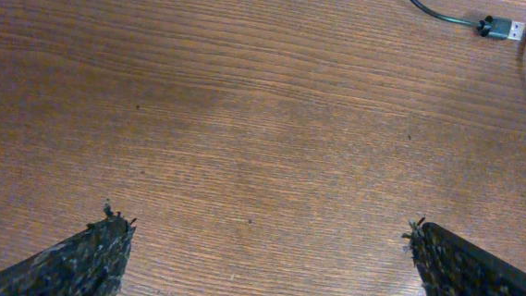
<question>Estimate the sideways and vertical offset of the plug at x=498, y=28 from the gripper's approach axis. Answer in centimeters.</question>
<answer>The sideways and vertical offset from the gripper's axis to the plug at x=498, y=28 is 16.1 centimeters to the right and 4.4 centimeters up.</answer>
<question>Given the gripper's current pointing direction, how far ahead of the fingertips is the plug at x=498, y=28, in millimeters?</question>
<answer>Roughly 157 millimeters ahead of the tips.</answer>
